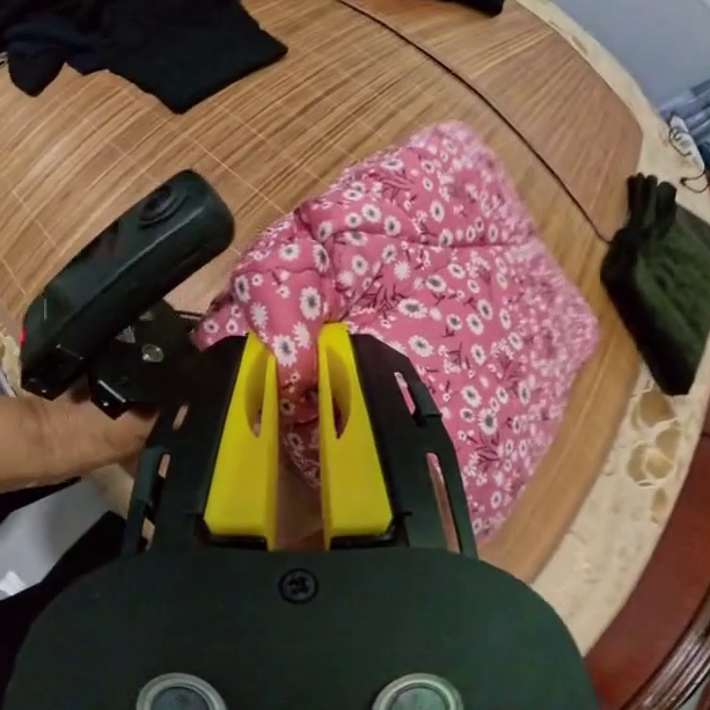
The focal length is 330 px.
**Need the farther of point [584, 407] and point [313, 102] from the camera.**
Point [584, 407]

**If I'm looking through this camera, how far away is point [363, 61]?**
327 mm

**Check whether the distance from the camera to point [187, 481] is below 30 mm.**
No

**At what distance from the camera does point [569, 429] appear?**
349 mm

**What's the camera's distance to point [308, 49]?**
312 mm

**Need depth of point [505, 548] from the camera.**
313 mm

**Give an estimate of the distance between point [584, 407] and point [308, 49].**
581 mm

